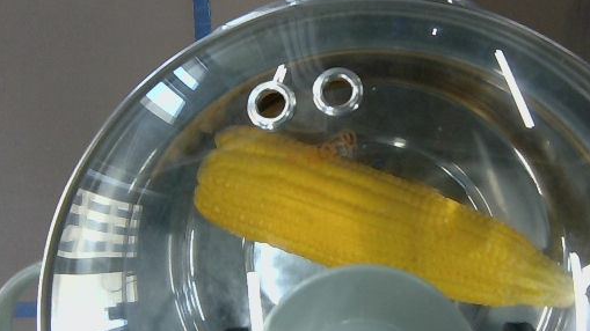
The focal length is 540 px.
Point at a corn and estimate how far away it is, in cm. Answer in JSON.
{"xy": [286, 193], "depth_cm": 23.0}
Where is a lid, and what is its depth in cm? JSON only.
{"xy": [121, 274], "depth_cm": 22.2}
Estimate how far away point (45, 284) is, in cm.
19.7
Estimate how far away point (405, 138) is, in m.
0.270
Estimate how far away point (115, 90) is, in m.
0.329
